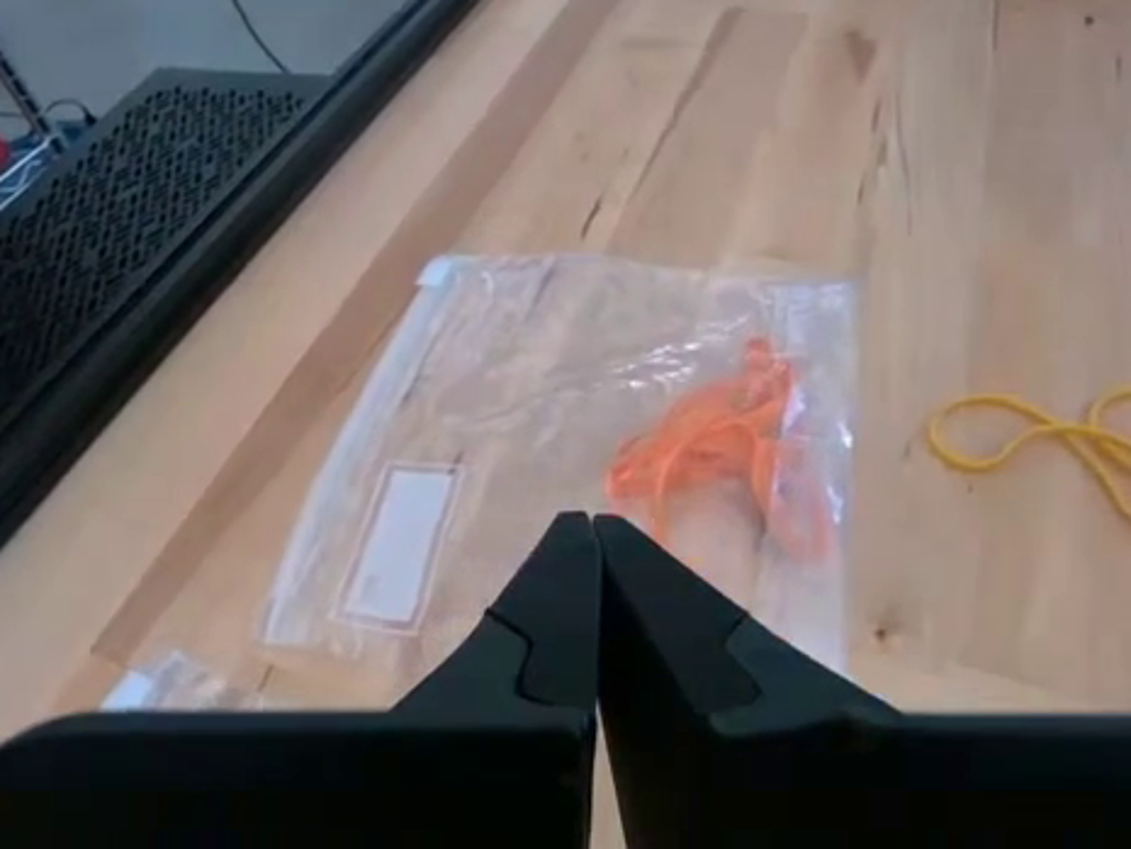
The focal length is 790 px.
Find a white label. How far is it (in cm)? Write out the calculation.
Location: (417, 487)
Endpoints: (369, 532), (434, 552)
Size in the image = √((434 − 369)² + (552 − 532)²) = 68 px
Real size ≈ 2.1 cm
Depth = focal length × real size ÷ size in the image = 790 × 2.1 ÷ 68 = 24.4 cm
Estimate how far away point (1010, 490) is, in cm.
22.2
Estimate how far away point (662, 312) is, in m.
0.281
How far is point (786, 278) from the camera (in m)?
0.285
